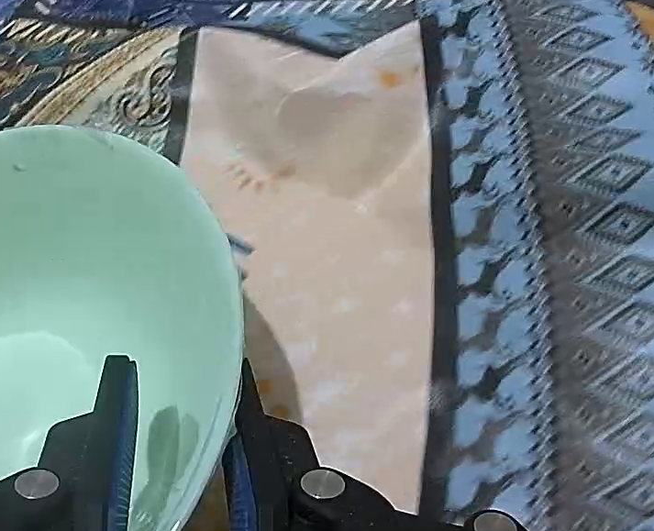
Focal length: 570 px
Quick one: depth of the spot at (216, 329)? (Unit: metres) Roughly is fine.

about 0.11 m

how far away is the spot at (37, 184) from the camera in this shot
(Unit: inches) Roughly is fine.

about 6 in

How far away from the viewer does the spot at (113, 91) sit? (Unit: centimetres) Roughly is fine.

about 20 cm

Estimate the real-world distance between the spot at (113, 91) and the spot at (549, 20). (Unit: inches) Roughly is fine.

about 7 in

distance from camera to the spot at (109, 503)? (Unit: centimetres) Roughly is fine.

about 7 cm

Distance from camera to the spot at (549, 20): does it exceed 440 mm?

no

